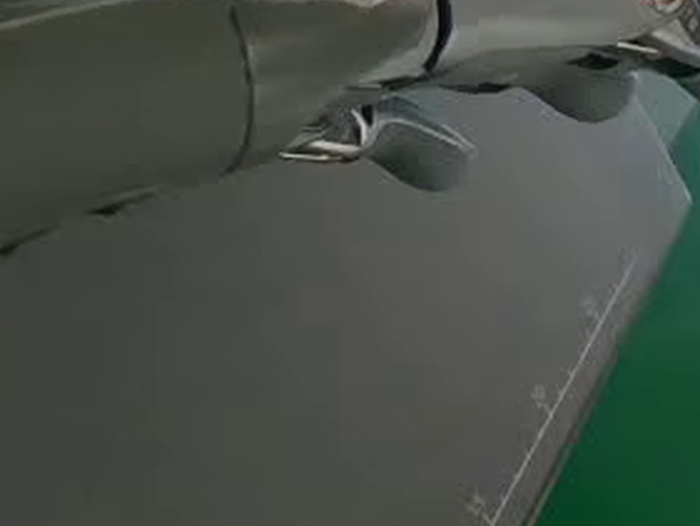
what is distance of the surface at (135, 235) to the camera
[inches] 10.2
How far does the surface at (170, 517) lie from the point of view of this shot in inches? 9.6
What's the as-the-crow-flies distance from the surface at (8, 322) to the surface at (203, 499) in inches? 2.2
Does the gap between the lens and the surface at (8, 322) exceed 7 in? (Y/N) Y
